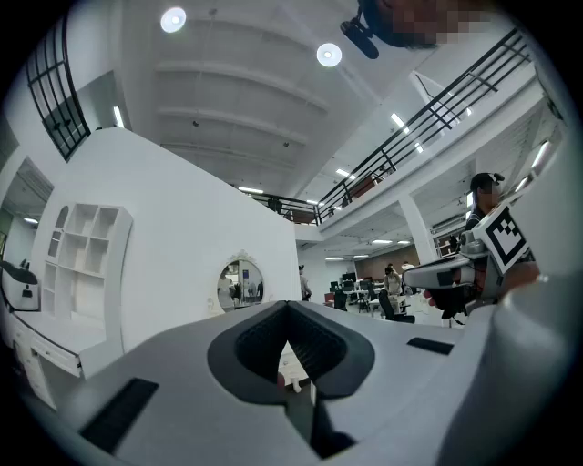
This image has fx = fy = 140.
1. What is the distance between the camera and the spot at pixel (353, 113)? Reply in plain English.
The range from the camera to the spot at pixel (353, 113) is 313.2 centimeters.
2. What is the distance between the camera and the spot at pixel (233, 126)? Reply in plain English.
The range from the camera to the spot at pixel (233, 126) is 361.0 centimeters.
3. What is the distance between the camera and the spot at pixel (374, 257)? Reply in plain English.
The range from the camera to the spot at pixel (374, 257) is 628.0 centimeters.
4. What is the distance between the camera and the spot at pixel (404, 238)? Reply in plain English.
The range from the camera to the spot at pixel (404, 238) is 537.9 centimeters.
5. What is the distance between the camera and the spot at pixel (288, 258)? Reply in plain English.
The range from the camera to the spot at pixel (288, 258) is 166.1 centimeters.
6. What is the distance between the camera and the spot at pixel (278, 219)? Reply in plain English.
The range from the camera to the spot at pixel (278, 219) is 178.8 centimeters.
